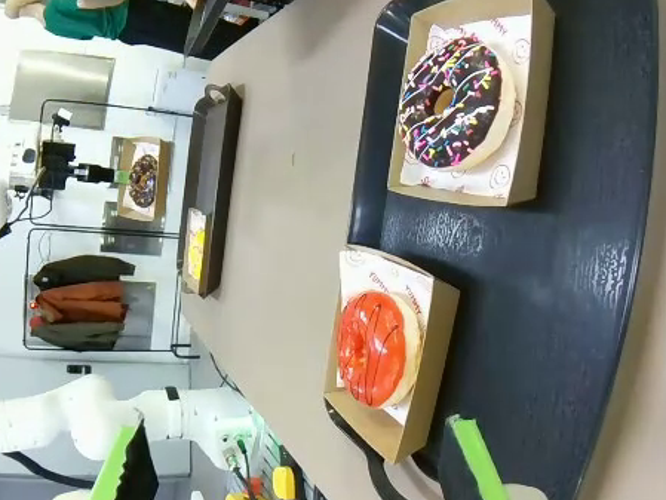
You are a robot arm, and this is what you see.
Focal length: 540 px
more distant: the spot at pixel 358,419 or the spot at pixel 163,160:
The spot at pixel 163,160
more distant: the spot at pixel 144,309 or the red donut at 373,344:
The spot at pixel 144,309
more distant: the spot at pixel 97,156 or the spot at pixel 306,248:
The spot at pixel 97,156
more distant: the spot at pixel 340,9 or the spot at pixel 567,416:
The spot at pixel 340,9
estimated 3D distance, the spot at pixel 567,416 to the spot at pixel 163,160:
30.7 inches
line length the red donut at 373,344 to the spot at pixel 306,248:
9.1 inches
